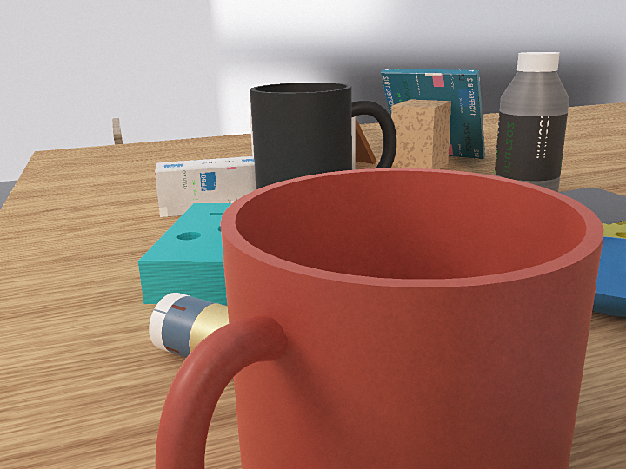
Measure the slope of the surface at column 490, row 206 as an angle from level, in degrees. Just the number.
90
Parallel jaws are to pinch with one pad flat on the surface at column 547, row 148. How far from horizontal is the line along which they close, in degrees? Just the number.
0
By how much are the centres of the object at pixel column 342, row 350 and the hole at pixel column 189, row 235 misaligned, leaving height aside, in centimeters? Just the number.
19.2
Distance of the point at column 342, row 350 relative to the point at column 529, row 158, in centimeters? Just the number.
38.7
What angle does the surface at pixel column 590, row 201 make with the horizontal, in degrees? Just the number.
0
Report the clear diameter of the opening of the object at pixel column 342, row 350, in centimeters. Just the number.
9.0
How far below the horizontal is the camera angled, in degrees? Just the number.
20
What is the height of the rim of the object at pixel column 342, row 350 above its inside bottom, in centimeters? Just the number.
8.7
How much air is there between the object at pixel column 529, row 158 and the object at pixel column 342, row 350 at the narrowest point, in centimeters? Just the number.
28.7
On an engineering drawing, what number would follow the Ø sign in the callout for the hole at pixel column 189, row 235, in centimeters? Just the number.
1.4
